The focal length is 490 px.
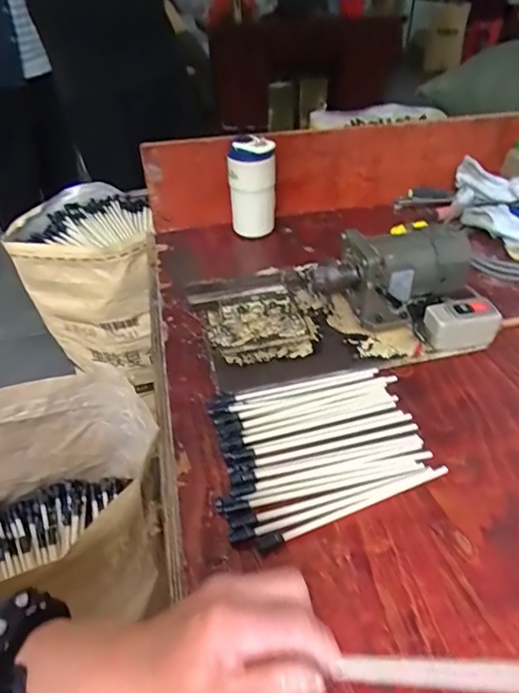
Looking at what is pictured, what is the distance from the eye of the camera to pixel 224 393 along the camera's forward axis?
0.578 m

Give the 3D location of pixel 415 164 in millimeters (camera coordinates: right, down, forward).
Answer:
(300, -349, 941)

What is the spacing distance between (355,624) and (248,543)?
0.107 meters

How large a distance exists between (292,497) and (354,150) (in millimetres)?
683

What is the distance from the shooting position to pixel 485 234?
0.823 m

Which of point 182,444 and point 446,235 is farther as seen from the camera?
point 446,235

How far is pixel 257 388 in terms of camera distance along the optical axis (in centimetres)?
57.6

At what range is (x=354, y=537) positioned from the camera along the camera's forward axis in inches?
17.20

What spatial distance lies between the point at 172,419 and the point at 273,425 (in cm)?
11.9

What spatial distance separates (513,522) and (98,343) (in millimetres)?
883

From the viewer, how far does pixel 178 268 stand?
0.872 metres

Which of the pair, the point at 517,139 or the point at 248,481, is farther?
the point at 517,139

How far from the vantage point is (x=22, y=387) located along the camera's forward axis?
0.558 metres

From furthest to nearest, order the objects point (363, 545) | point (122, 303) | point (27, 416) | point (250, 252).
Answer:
point (122, 303), point (250, 252), point (27, 416), point (363, 545)

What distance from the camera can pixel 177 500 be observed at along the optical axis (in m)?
0.468

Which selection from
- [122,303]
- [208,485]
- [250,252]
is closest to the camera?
[208,485]

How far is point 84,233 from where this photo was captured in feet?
3.313

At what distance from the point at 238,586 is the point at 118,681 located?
8.1cm

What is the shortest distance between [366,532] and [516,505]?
0.145 meters

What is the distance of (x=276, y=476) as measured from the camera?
48.1 centimetres

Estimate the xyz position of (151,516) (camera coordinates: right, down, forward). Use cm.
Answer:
(-12.8, 20.1, 57.9)

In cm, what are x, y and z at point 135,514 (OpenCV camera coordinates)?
(-12.9, 17.6, 51.1)

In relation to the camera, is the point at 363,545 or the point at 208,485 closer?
the point at 363,545
